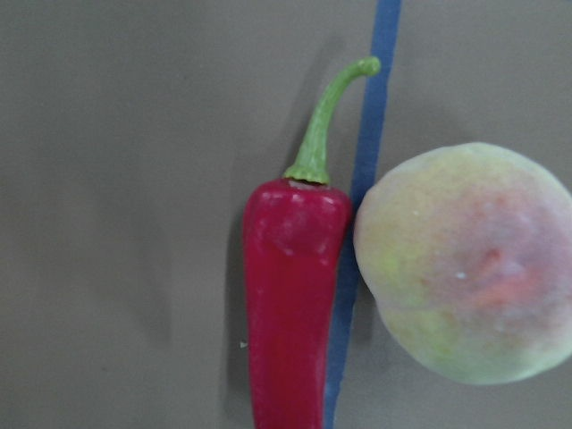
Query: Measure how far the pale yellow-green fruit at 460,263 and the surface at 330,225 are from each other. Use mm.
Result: 47 mm
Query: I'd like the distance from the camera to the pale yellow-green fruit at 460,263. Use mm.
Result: 118 mm
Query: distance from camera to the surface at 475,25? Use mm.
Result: 169 mm
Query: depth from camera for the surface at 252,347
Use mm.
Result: 158 mm
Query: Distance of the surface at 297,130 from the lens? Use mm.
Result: 175 mm
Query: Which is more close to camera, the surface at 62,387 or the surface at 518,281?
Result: the surface at 518,281
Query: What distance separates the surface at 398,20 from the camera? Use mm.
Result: 168 mm
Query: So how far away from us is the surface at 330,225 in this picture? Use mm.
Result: 148 mm
